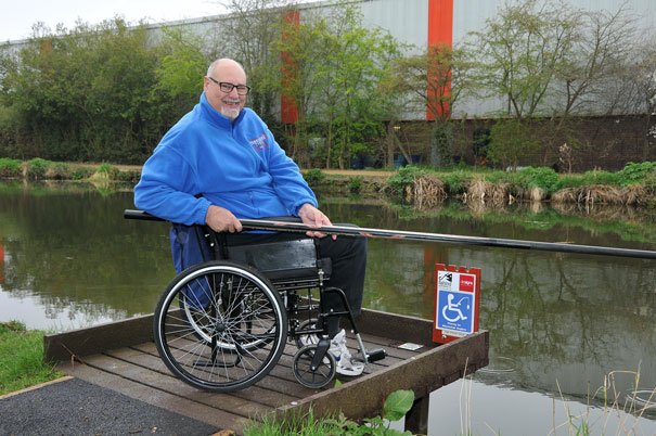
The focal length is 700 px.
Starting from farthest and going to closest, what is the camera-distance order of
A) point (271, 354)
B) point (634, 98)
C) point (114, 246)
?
point (634, 98)
point (114, 246)
point (271, 354)

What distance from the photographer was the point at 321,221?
3.12m

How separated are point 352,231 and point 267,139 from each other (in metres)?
0.73

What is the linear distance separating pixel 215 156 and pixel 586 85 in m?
18.8

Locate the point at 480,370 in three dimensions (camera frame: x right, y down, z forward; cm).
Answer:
(99, 98, 453)

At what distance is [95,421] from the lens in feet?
8.30

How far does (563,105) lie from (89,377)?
19.8 m

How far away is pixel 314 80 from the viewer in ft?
80.5

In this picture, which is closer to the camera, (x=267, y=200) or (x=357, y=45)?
(x=267, y=200)

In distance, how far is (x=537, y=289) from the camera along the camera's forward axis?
7.07m

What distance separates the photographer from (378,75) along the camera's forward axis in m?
23.5

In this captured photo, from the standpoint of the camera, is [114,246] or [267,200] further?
[114,246]

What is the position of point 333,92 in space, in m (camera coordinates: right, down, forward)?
(0.19, -4.40, 24.66)

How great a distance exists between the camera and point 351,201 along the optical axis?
58.3 ft

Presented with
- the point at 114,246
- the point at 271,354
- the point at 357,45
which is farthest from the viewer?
the point at 357,45

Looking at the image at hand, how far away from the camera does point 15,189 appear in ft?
70.0

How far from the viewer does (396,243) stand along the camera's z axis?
394 inches

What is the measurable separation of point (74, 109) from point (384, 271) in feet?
85.1

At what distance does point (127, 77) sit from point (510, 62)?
610 inches

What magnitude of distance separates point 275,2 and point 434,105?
24.8ft

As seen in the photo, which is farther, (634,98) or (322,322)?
(634,98)

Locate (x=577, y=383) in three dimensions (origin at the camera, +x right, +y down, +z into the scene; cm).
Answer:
(156, 103, 438)

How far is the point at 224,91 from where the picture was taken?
10.1 feet
